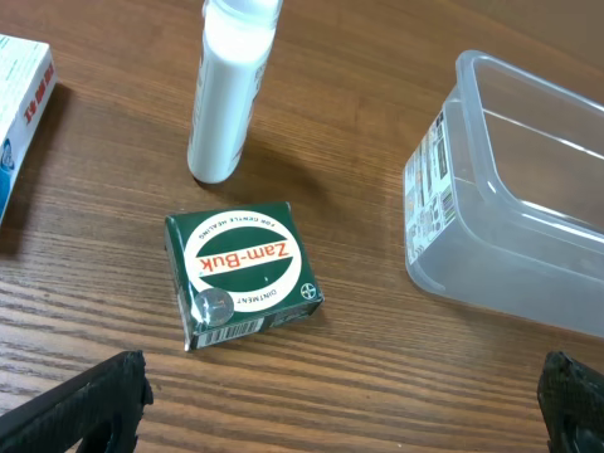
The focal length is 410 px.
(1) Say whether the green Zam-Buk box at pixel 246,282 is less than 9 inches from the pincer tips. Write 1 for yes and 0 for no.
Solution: 1
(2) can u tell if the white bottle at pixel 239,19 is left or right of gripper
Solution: Left.
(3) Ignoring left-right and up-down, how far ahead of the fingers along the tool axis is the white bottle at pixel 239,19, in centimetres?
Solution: 13 centimetres.
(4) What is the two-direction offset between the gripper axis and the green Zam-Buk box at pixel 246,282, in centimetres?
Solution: 5 centimetres left, then 3 centimetres down.
